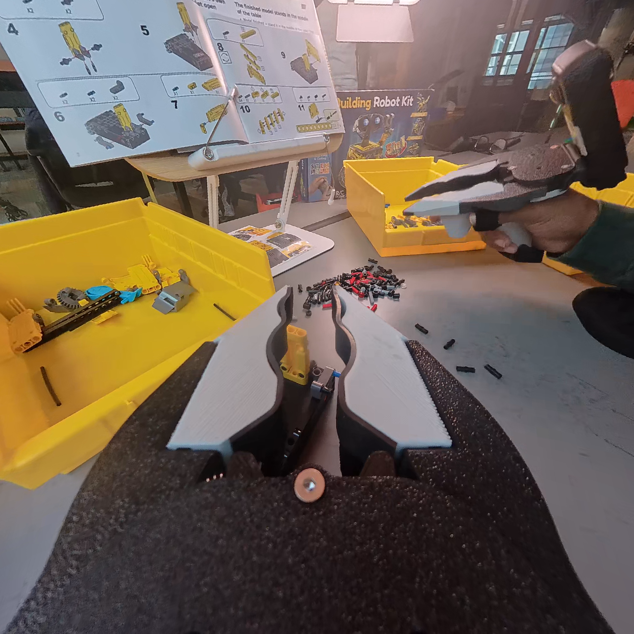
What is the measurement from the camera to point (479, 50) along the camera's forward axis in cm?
106.1

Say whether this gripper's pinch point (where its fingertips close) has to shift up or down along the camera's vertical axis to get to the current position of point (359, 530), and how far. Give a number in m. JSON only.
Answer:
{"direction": "down", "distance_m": 0.051}

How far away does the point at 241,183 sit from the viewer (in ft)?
8.288

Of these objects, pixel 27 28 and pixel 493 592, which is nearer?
pixel 493 592

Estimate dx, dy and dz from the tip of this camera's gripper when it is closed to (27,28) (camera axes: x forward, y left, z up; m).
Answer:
(0.057, 0.228, 0.213)

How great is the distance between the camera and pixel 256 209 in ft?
8.233

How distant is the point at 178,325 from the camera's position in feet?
1.029

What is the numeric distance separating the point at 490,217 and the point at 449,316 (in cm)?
11.7

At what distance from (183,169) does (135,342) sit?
0.644 ft

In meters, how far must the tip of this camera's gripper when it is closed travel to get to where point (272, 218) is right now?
0.518

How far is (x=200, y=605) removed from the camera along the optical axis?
38 mm

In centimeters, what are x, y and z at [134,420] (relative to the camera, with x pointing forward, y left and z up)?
(6.8, 4.7, -2.7)

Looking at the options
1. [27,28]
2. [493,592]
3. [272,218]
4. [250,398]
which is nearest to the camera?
[493,592]

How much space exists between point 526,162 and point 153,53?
0.383 m

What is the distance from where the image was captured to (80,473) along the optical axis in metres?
0.193

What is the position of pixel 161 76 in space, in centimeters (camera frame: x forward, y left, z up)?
(25.7, 15.0, 23.2)

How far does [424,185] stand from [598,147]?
0.150 metres

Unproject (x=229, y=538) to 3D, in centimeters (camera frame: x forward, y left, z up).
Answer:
(4.5, 1.5, -3.8)

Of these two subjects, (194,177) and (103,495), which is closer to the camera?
(103,495)

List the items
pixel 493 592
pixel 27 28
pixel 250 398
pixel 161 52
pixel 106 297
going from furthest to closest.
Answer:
pixel 106 297
pixel 161 52
pixel 27 28
pixel 250 398
pixel 493 592

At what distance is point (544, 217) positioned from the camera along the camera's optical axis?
27.8cm

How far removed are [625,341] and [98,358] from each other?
21.15 inches

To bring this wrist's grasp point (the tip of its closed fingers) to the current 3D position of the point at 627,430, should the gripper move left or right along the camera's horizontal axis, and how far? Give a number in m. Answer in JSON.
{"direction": "right", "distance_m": 0.246}

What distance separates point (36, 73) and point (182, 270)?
0.205m

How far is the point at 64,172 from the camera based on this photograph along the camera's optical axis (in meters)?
1.781

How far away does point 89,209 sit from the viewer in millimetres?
344
